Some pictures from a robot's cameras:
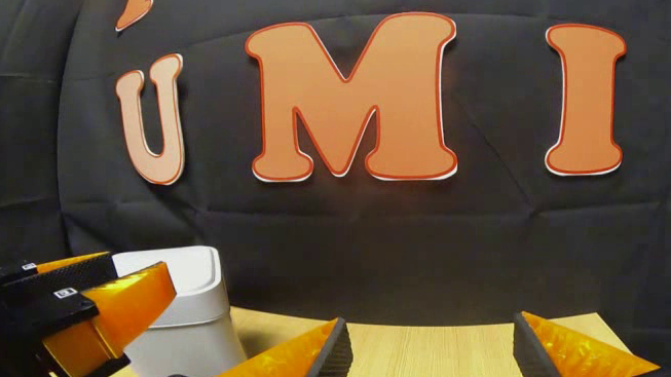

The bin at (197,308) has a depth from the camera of 0.36 m.
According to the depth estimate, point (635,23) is 0.28 m from the camera.
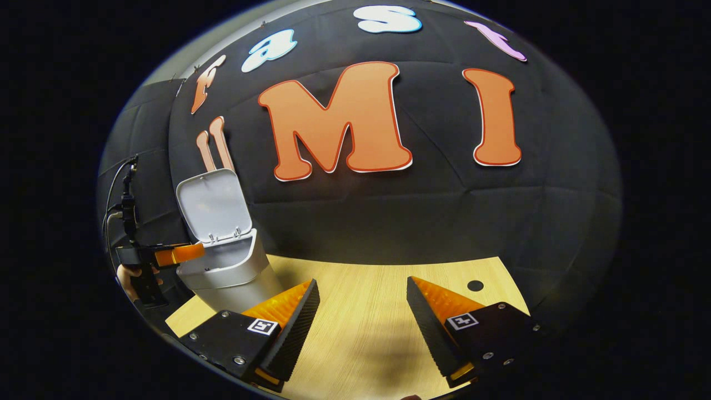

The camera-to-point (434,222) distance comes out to 0.45 m.
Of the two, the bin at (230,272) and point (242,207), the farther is point (242,207).
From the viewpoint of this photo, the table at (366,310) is 0.41 m away.
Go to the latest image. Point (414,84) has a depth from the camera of 0.29 m.
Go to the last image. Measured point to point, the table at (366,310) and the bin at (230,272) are 0.36 m apart.
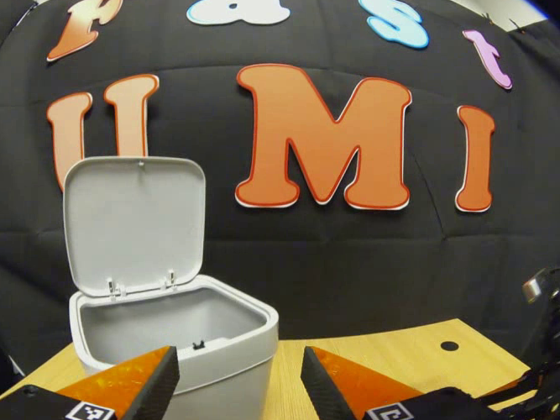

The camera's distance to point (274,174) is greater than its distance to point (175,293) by 0.14 m.
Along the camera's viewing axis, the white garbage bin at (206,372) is 0.20 m out.
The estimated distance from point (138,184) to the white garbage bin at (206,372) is 0.29 m.
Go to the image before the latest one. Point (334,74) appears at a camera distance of 0.30 m.
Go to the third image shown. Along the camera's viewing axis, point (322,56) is 0.48 m out.
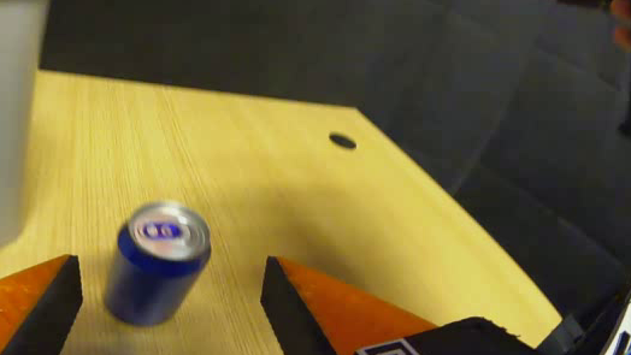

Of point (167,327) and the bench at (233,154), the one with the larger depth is the bench at (233,154).
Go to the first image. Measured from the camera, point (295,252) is 0.60 m away.
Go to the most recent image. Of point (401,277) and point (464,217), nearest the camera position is point (401,277).
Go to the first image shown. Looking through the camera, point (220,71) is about 0.54 m away.
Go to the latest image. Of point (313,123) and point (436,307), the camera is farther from point (313,123).
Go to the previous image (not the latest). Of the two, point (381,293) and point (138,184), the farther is point (381,293).
